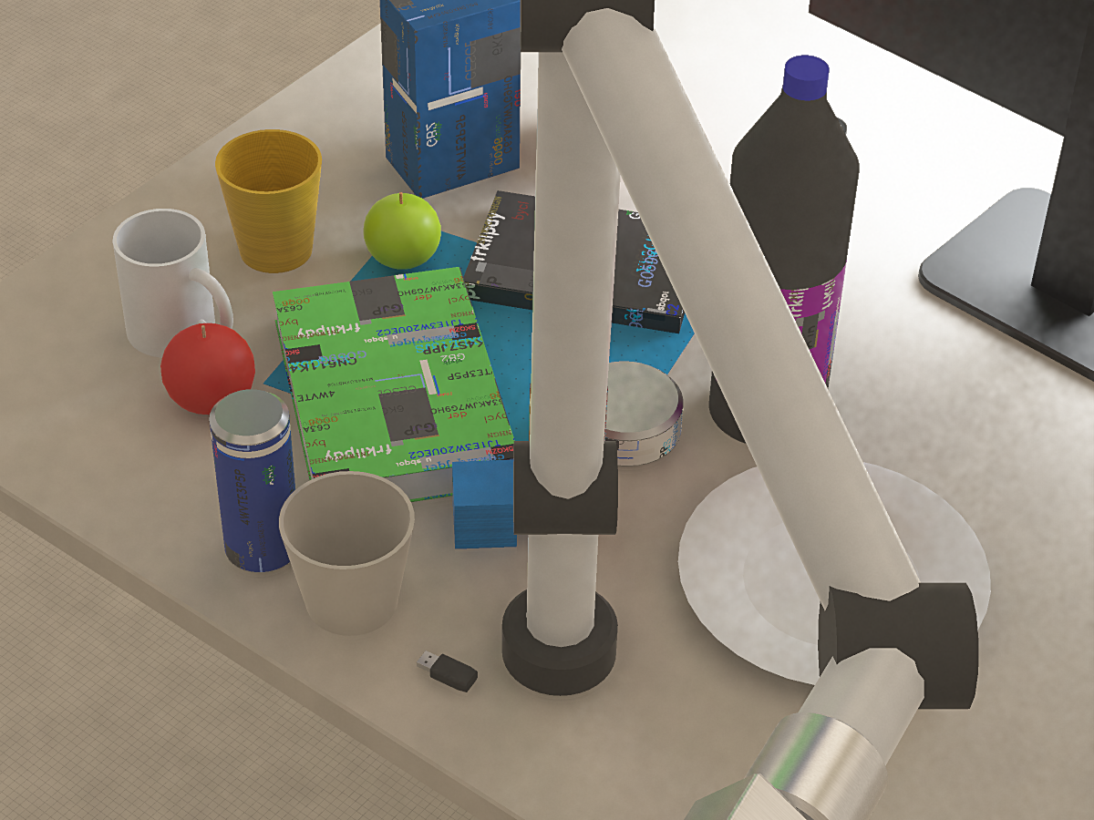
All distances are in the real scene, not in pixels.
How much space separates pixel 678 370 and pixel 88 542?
466 millimetres

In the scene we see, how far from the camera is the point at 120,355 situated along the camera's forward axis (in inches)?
67.53

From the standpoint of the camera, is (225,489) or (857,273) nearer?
(225,489)

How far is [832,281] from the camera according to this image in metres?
1.560

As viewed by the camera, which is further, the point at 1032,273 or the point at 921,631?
the point at 1032,273

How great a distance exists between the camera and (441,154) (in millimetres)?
1841

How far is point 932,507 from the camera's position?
5.222ft

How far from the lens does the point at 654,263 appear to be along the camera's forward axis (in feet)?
5.837

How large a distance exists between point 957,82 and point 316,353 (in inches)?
21.68

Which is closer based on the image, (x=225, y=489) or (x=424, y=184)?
(x=225, y=489)

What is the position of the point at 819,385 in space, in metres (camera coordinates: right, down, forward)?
(0.127, -0.011, 1.036)

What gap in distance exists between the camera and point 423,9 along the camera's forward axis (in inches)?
69.54

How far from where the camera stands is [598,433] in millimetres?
1332

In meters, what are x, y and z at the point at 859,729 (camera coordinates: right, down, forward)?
(0.136, 0.139, 0.966)

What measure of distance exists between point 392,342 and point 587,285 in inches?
19.14

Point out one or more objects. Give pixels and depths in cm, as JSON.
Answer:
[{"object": "can", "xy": [252, 476], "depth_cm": 148.3}, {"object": "cup", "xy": [348, 536], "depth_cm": 154.0}]

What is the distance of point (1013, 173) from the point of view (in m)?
1.903

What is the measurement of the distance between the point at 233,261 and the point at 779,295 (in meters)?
0.838
